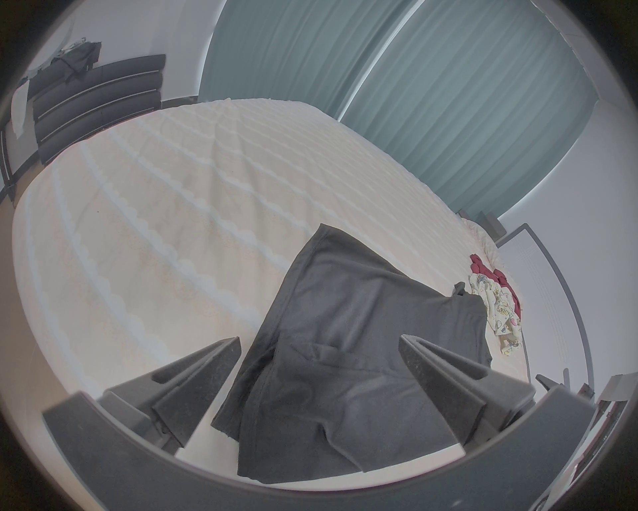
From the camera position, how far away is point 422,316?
274 mm

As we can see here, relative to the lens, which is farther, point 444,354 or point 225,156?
point 225,156

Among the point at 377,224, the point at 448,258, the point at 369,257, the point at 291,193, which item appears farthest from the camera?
the point at 448,258

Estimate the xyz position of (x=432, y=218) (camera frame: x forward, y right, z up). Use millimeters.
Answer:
(652, 487, 158)

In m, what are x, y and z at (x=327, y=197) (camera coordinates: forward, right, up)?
(0.345, 0.018, 0.120)

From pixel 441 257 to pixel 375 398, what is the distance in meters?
0.477

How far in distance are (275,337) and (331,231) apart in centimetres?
15.0

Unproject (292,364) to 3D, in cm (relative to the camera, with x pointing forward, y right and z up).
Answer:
(14.7, -2.5, -10.4)

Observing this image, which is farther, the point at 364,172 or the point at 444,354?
the point at 364,172

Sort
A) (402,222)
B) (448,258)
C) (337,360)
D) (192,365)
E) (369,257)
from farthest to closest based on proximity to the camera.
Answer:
1. (448,258)
2. (402,222)
3. (369,257)
4. (337,360)
5. (192,365)

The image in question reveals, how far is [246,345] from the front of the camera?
14.4 centimetres

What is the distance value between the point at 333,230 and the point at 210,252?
0.160m

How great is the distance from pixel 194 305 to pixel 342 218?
0.899 feet

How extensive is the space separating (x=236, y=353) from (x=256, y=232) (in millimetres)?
162

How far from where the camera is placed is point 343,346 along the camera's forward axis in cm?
18.3

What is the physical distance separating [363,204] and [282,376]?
1.237 feet

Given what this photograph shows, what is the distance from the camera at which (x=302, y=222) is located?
0.270m

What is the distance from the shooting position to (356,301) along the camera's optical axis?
8.88 inches

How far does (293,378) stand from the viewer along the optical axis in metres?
0.140

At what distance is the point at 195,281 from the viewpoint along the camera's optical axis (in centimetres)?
15.2

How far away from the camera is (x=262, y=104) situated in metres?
0.575

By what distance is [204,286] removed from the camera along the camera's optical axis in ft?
0.504

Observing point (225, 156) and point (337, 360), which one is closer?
point (337, 360)
